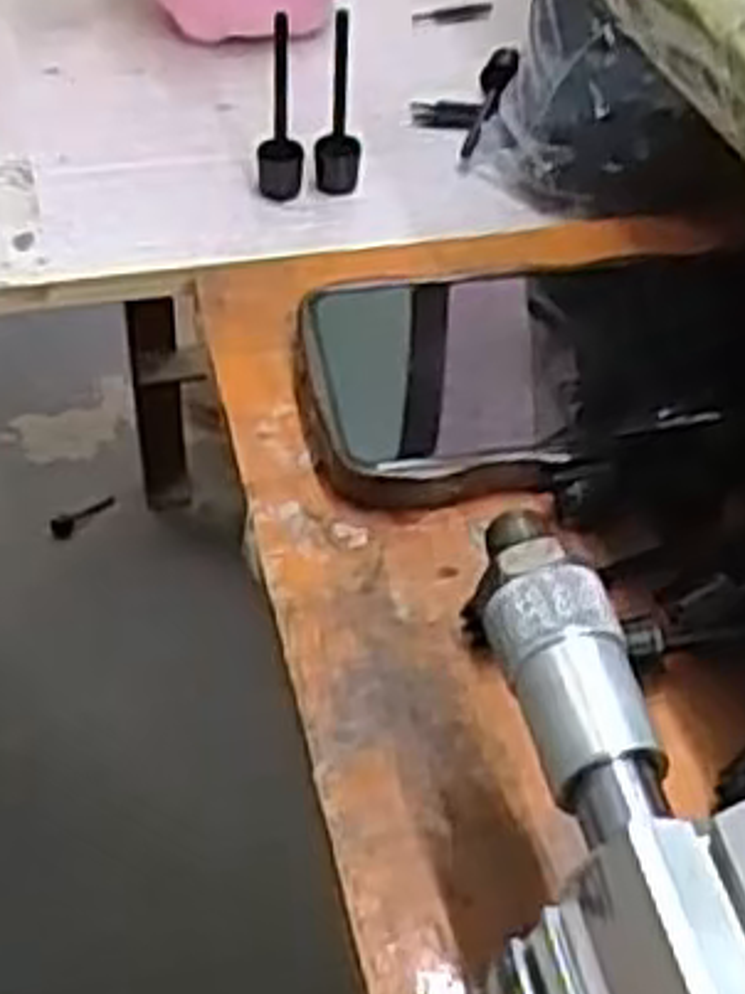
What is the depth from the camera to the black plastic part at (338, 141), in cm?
49.1
